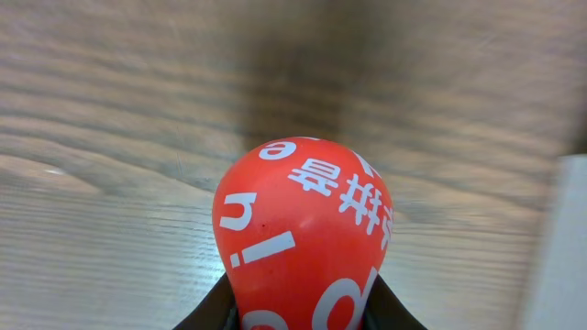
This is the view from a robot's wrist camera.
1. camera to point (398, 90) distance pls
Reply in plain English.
Around 150 mm.
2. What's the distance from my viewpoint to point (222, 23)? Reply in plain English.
145 mm or so.
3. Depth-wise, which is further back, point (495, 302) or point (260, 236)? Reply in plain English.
The more distant is point (495, 302).
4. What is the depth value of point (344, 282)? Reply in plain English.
63 mm or so.
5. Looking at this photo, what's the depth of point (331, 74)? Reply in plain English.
Point (331, 74) sits about 148 mm away.
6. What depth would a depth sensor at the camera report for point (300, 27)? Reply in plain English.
About 146 mm from the camera.
